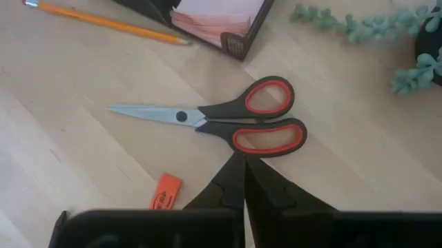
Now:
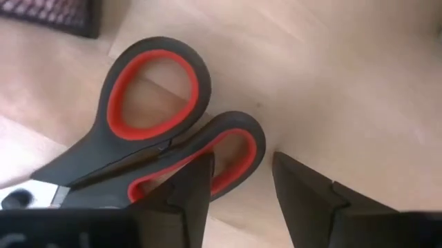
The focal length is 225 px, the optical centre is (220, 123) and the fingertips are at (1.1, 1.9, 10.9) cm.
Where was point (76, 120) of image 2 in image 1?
[218, 94]
